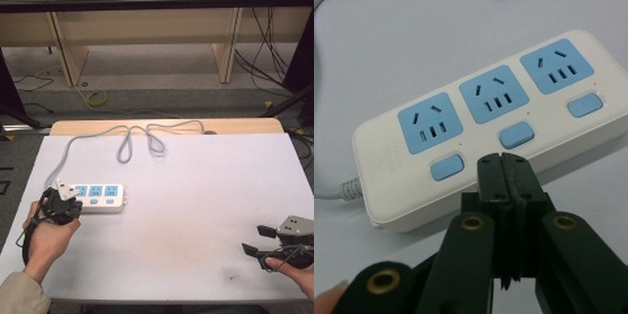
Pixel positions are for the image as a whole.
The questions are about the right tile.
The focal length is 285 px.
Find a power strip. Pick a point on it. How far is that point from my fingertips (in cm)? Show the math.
Where the fingertips would meet: pixel (501, 176), depth: about 11.4 cm
Power strip: pixel (497, 123), depth: about 16.2 cm
Ahead = object depth - fingertip depth = 16.2 - 11.4 = 4.8 cm
Right of the fingertips: about 0.2 cm
Down from the fingertips: about -2.7 cm
Total distance = sqrt(ahead^2 + right^2 + down^2) = sqrt(4.8^2 + 0.2^2 + (-2.7)^2) = 5.5 cm
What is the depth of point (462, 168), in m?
0.155
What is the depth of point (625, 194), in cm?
16.2
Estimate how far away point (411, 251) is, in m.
0.170
